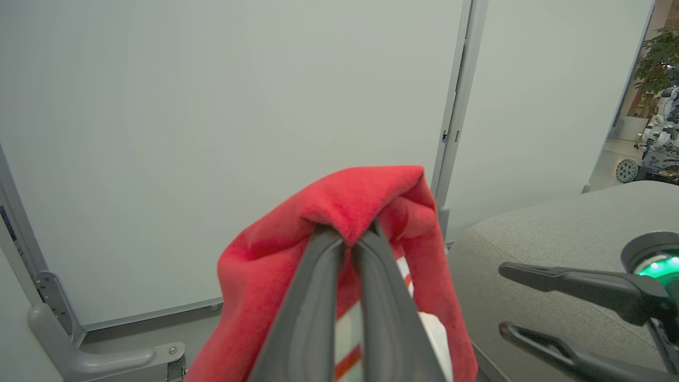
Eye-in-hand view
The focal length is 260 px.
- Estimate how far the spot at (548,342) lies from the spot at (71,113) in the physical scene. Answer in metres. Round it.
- That's roughly 0.66 m.
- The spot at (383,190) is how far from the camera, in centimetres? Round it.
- That's 9 cm.
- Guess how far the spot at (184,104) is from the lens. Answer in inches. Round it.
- The camera is 19 in from the spot at (184,104).
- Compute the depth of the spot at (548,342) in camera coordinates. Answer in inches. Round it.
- About 5 in from the camera.
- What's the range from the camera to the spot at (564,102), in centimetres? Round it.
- Its depth is about 91 cm.
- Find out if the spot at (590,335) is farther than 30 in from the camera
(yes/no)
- No.
